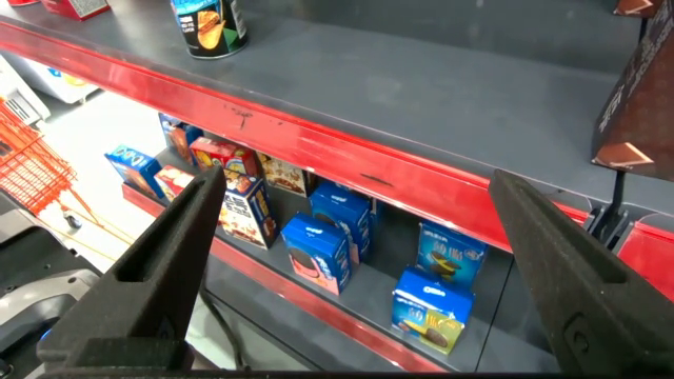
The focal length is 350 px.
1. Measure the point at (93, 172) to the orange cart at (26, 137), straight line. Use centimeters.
Approximately 66.9cm.
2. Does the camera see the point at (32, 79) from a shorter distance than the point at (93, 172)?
nope
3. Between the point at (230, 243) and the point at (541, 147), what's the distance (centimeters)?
About 58.6cm apart.
